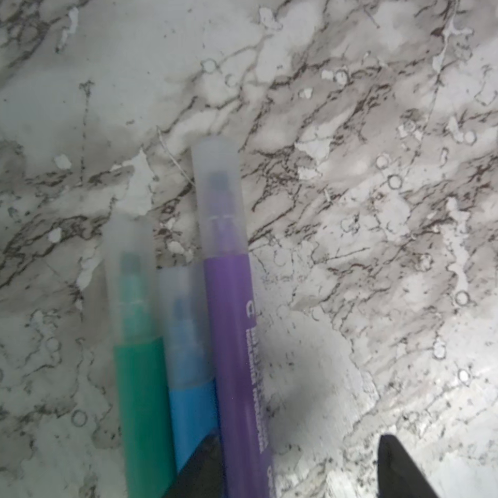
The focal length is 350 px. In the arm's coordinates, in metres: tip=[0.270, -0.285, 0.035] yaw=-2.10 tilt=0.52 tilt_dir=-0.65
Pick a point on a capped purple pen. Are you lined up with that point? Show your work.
Capped purple pen: at (240, 368)
Spot straight below the gripper: (290, 411)
Error right in the image: about -0.017 m
Error up in the image: about 0.017 m
Image right, in the arm's axes = (cos(yaw), sin(yaw)) = (cos(-2.10), sin(-2.10)) = (-0.505, -0.863)
Image up, in the arm's axes = (-sin(yaw), cos(yaw)) = (0.863, -0.505)
Move = error right * image right + error up * image up = -0.017 * (-0.505, -0.863) + 0.017 * (0.863, -0.505) = (0.023, 0.006) m
New position = tip + move = (0.270, -0.285) + (0.023, 0.006) = (0.293, -0.279) m
Distance to move = sqrt(0.023^2 + 0.006^2) = 0.024 m
Lined up (within 0.02 m)? 0.024 >= 0.02, so no
